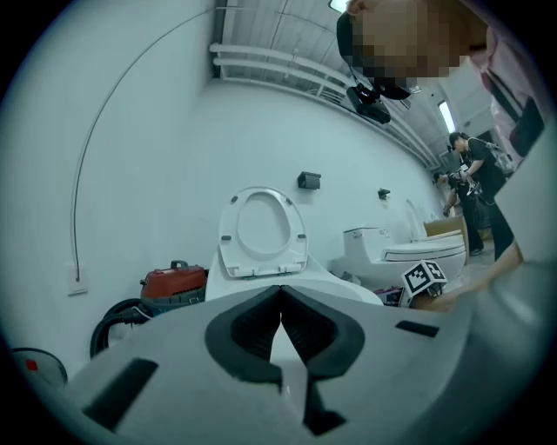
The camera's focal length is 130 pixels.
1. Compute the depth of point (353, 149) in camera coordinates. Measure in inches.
56.6
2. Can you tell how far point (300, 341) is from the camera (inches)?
3.0
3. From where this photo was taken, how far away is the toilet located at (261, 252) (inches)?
19.3
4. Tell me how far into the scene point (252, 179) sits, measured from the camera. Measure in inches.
38.3
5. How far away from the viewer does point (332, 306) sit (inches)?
2.8
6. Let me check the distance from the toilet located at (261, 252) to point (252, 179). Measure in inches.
26.3
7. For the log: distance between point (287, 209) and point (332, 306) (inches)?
22.0
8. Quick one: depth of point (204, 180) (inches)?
34.1
